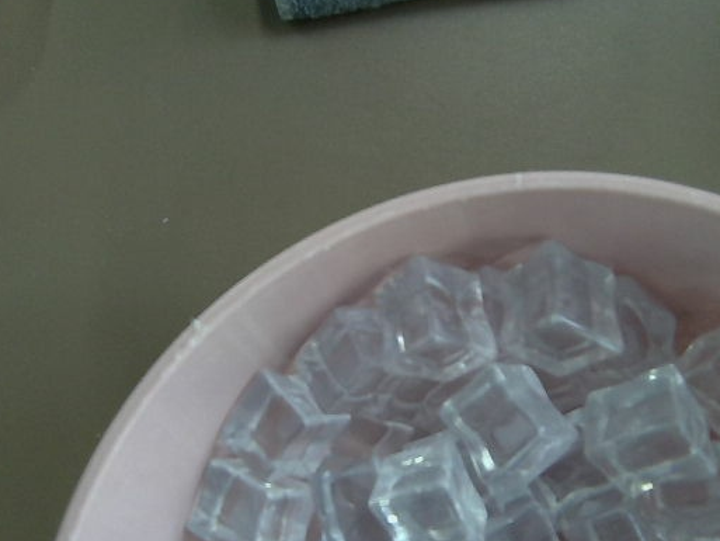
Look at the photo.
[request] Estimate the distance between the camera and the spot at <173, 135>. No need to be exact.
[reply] about 233 millimetres
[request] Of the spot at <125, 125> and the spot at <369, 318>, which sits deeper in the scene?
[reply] the spot at <125, 125>
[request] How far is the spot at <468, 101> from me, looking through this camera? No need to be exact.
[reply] about 231 millimetres
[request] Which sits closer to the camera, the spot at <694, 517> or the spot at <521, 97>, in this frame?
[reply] the spot at <694, 517>
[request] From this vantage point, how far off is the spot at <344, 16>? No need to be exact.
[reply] about 236 millimetres
